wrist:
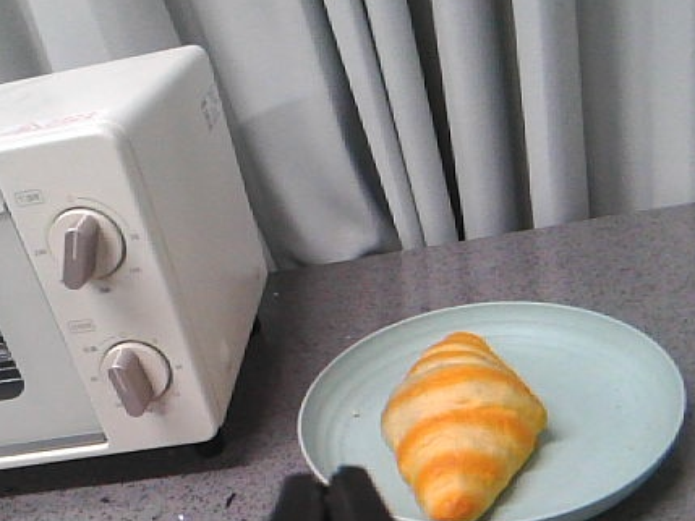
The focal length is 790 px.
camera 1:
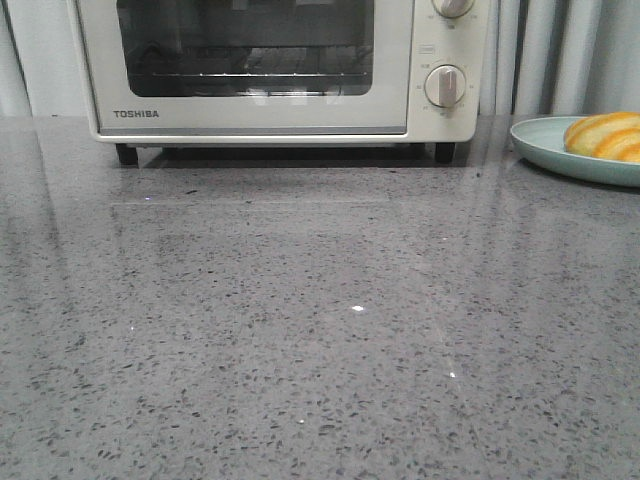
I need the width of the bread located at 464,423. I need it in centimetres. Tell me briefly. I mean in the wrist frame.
Approximately 7.6 cm.
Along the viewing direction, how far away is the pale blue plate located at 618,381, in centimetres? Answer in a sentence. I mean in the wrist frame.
I'd say 43.9 cm.
